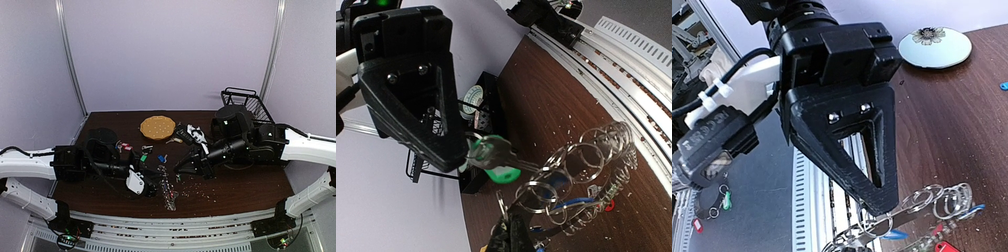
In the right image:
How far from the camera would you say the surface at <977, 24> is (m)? 0.606
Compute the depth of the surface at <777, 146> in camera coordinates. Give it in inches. 21.1
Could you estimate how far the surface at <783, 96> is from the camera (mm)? 145
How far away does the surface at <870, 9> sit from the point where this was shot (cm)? 59.0
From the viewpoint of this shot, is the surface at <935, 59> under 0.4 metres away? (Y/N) N
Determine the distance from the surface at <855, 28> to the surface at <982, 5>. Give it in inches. 28.0
